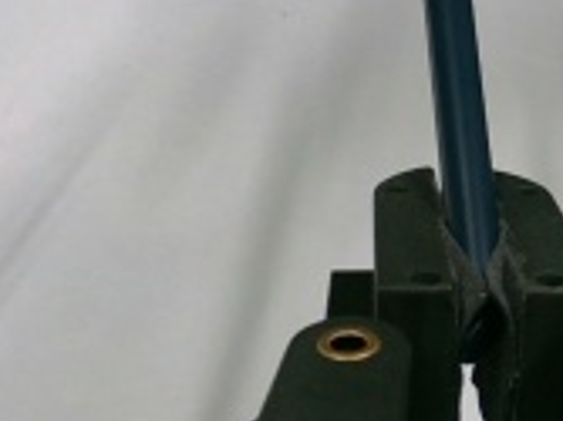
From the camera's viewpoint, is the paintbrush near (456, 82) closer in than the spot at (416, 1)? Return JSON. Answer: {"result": true}
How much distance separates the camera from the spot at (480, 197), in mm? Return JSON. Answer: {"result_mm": 101}
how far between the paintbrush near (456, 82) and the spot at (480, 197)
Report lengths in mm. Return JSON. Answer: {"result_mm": 19}
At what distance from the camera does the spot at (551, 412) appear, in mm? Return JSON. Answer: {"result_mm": 80}
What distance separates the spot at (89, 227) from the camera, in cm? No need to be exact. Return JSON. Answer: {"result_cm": 23}
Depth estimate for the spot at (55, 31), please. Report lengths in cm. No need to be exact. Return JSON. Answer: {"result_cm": 31}
